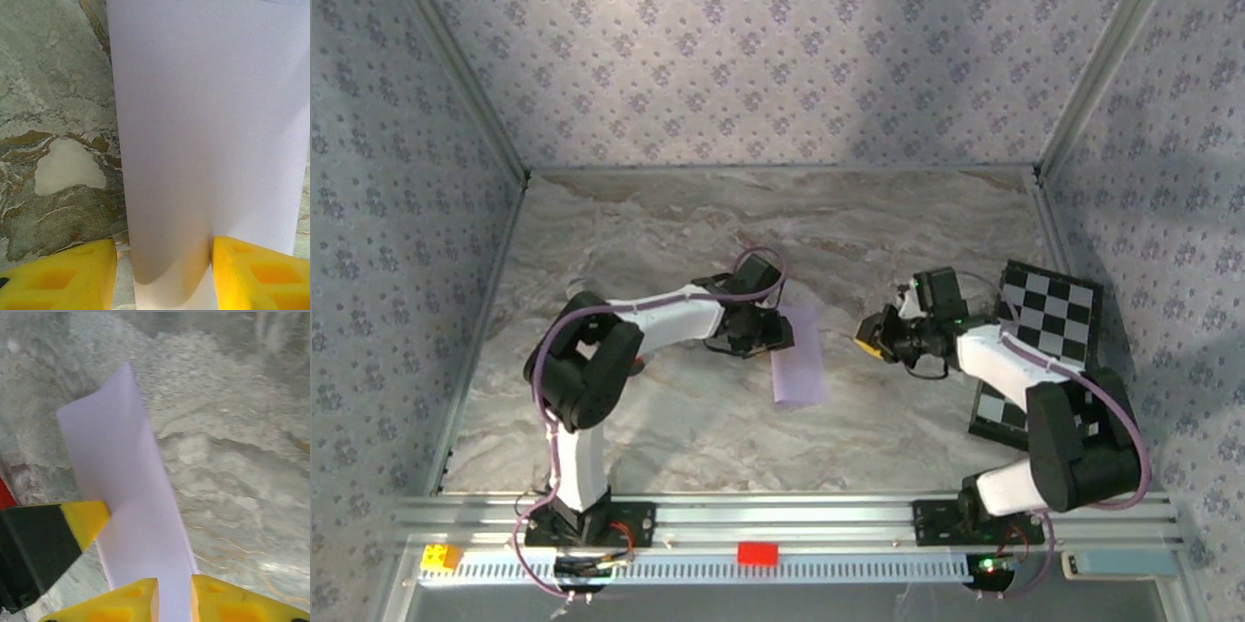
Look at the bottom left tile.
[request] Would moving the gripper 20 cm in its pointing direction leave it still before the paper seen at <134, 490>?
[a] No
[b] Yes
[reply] [a]
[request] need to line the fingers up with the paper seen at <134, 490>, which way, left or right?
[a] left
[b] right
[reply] [a]
